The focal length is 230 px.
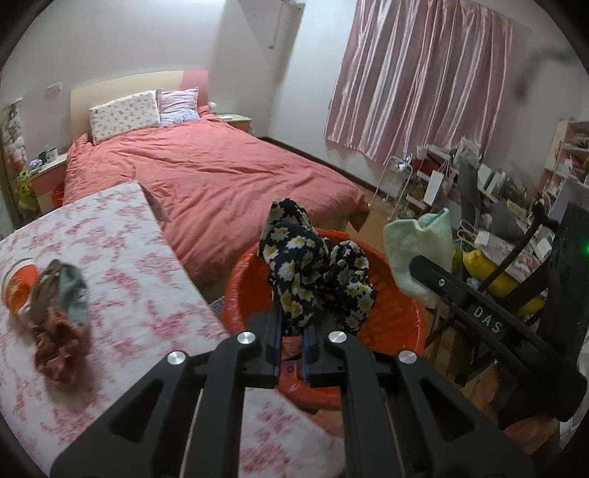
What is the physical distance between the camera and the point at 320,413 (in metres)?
0.17

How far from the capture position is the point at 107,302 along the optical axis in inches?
7.39

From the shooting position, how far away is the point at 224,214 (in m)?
0.78

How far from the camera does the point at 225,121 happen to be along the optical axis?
206.2 cm

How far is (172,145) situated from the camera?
4.315ft

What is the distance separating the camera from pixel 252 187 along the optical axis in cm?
97.6

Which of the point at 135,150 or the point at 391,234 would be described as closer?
the point at 391,234

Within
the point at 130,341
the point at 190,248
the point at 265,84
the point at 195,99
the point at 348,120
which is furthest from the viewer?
the point at 265,84

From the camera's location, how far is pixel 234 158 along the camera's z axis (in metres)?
1.24

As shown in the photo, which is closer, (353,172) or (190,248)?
(190,248)

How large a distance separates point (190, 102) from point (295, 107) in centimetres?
140.2

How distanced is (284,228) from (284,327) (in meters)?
0.04

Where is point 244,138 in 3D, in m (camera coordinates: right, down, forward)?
(-0.370, -0.764, 1.565)

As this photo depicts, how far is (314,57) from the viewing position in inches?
85.10

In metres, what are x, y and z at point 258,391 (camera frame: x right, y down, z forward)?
(-0.031, 0.135, 0.167)

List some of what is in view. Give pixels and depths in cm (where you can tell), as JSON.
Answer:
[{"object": "orange basket", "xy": [399, 301], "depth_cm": 31.8}, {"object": "brown cloth", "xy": [60, 347]}, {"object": "orange cup", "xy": [16, 285]}, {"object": "black floral cloth", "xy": [313, 277], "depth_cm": 10.2}]

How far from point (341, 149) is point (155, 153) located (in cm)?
205.6

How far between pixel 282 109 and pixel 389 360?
3301mm
